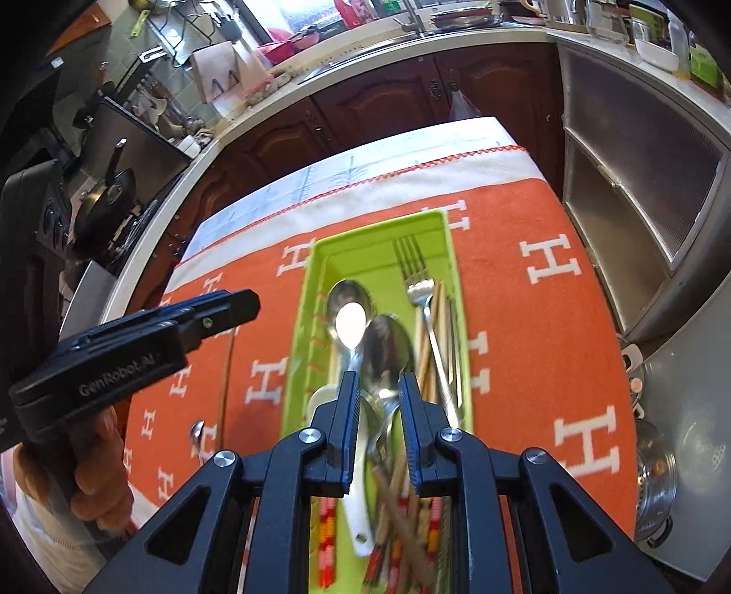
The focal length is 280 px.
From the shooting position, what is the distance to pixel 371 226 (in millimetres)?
222

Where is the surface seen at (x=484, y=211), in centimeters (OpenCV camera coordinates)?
(10.4, -10.0, 24.7)

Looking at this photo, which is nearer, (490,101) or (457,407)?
(457,407)

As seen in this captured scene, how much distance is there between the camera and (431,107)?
656 millimetres

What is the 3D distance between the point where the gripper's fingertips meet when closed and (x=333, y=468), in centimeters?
6.1

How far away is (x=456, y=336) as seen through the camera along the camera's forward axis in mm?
193

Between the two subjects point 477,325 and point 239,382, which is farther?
point 239,382

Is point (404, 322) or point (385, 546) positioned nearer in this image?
point (385, 546)

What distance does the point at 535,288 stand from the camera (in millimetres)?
192

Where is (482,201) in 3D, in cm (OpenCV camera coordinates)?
(10.6, -11.3, 25.4)

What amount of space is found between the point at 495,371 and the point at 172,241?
0.746 meters

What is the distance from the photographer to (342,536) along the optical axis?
0.153 metres

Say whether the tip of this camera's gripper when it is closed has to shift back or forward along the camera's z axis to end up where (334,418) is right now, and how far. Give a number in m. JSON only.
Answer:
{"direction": "back", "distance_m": 0.040}

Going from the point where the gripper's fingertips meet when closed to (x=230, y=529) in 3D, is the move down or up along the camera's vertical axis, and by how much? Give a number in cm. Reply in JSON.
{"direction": "down", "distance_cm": 1.8}

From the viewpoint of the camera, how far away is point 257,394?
0.800ft

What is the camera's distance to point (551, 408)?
0.489 ft

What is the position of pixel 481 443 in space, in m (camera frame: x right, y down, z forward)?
(0.032, 0.040, 0.076)

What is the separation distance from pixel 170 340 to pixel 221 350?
227 millimetres

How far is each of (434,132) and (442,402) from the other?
396 mm

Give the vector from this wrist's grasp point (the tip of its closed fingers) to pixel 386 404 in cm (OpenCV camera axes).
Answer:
(0.5, 2.6, 5.5)

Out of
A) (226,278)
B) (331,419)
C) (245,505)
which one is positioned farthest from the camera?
(226,278)

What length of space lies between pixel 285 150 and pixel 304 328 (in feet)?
2.725

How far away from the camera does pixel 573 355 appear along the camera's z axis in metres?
0.158

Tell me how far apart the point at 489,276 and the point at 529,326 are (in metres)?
0.054

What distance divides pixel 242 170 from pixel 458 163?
0.843m

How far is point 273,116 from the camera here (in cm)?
66.2

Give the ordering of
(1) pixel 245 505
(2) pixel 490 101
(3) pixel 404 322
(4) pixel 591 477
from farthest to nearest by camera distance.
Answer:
(2) pixel 490 101 > (3) pixel 404 322 > (4) pixel 591 477 > (1) pixel 245 505
